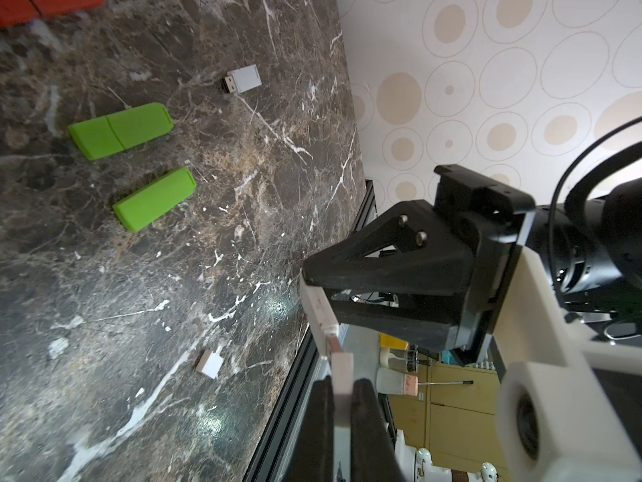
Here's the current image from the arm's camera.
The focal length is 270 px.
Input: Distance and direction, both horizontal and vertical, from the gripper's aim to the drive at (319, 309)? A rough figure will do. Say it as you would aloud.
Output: Left by one centimetre; up by zero centimetres.
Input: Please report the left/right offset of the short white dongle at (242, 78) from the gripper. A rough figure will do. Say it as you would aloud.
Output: Left by nine centimetres.
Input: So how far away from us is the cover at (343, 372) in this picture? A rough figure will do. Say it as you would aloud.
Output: Nine centimetres.
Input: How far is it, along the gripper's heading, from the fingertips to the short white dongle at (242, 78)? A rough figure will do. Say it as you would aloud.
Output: Twenty-four centimetres.
